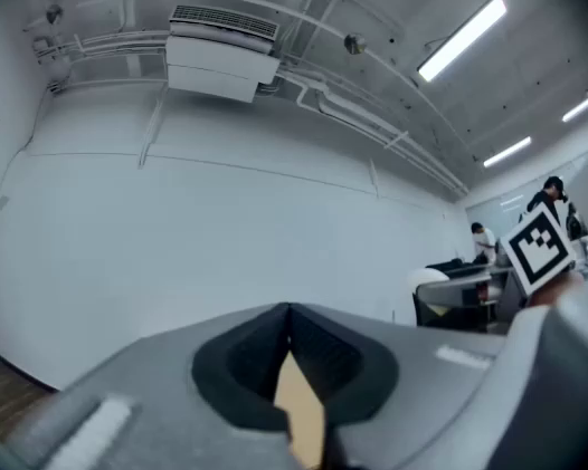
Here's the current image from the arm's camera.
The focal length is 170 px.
Question: Work out how far pixel 343,192 is from pixel 436,202. Measure in m.
Answer: 2.90 m

Question: Distance of pixel 436,202 from the lens? Measure in m.
Answer: 3.08 m

Question: What's the z-distance of pixel 266,197 from the camera? Measure in m.
Answer: 1.34 m

